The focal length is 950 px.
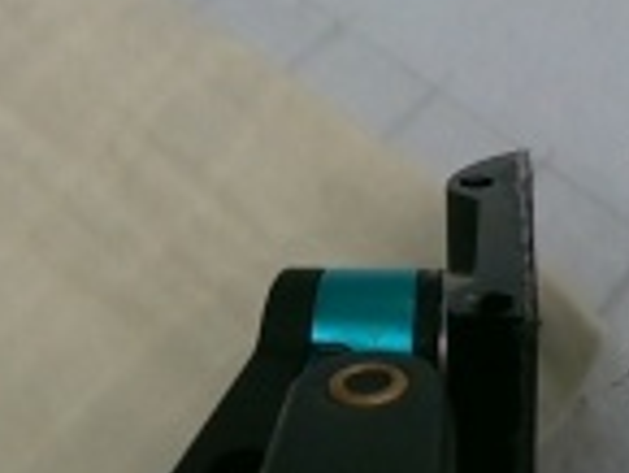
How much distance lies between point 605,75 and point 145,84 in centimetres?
6.8

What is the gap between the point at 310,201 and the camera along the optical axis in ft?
0.431

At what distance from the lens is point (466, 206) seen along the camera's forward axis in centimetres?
9.4

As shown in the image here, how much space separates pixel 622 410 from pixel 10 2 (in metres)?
0.111

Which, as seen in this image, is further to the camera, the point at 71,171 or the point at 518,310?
the point at 71,171

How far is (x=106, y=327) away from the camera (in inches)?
4.98

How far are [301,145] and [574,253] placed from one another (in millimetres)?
41

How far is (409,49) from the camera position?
0.466ft

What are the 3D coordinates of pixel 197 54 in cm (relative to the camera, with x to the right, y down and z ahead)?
(-1.7, -2.7, 14.6)

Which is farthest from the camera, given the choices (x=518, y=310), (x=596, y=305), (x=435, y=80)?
(x=435, y=80)

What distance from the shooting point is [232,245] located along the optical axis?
130 mm

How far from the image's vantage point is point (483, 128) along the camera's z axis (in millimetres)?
134

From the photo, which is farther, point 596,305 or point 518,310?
point 596,305

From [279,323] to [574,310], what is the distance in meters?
0.049

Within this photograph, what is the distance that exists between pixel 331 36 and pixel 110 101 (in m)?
0.034

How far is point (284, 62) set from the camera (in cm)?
14.3

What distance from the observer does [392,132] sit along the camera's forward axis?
0.135 metres

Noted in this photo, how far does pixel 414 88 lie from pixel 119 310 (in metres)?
0.051

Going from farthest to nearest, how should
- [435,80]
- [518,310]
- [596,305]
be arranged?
[435,80] → [596,305] → [518,310]

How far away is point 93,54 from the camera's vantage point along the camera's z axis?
5.84 inches

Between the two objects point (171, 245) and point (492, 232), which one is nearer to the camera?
point (492, 232)

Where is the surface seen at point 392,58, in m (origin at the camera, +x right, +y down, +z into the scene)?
(0.012, -0.027, 0.142)

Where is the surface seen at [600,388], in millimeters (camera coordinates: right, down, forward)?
(35, 19, 113)
